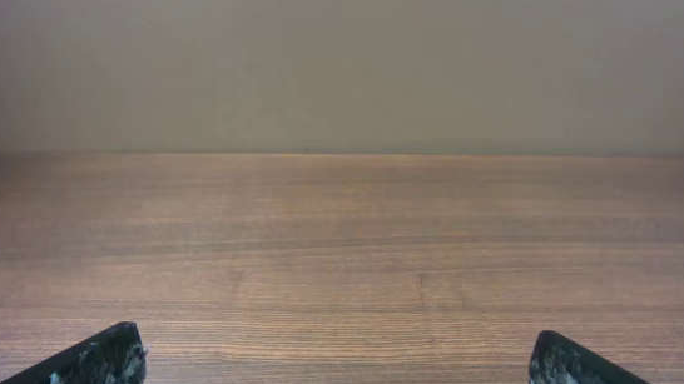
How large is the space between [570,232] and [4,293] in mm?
560

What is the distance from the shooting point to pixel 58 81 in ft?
1.931

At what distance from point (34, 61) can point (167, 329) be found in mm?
491

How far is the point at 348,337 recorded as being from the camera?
1.022 ft

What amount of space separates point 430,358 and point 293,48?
0.444 metres

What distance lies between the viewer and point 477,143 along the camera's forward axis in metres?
0.638

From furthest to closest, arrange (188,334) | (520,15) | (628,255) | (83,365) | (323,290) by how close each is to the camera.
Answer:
1. (520,15)
2. (628,255)
3. (323,290)
4. (188,334)
5. (83,365)

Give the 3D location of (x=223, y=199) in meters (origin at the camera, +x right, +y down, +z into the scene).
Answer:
(-0.146, 0.010, 0.503)

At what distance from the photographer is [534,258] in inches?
15.83

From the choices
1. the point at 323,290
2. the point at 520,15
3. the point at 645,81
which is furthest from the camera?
the point at 645,81

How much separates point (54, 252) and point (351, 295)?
30.5cm

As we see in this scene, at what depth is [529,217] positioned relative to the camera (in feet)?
1.540

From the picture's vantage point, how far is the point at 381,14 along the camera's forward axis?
1.800 ft

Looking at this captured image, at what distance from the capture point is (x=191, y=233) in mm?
436

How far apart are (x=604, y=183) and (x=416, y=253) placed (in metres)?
0.326

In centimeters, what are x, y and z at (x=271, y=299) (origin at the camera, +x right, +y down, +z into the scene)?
(-6.1, 9.3, 34.7)

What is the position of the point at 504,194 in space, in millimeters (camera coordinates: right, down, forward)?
(208, 3, 518)

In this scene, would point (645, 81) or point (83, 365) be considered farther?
point (645, 81)

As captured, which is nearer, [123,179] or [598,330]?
[598,330]

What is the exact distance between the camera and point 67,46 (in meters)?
0.566

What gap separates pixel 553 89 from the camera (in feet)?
1.960

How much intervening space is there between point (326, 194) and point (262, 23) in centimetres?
25.1

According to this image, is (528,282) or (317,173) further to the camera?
(317,173)
